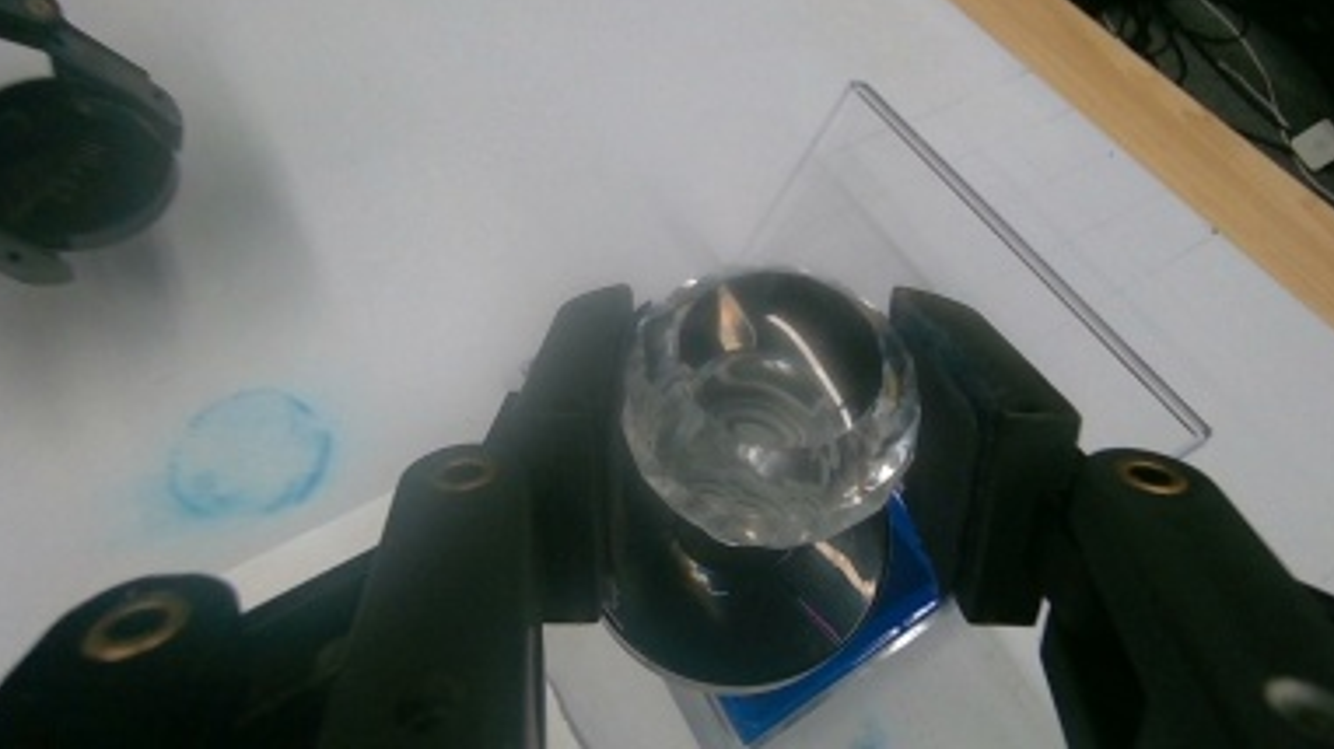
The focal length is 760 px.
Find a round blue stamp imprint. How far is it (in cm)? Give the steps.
Position in the image: (253, 449)
Edges: (174, 457), (335, 447)
Size in pixels = sqrt((335 - 174)^2 + (457 - 447)^2) = 161 px
True size: about 4.9 cm
Depth = focal length * true size / size in pixels = 760 * 4.9 / 161 = 23.1 cm
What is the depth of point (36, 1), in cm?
22.9
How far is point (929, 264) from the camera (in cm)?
31.5
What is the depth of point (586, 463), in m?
0.077
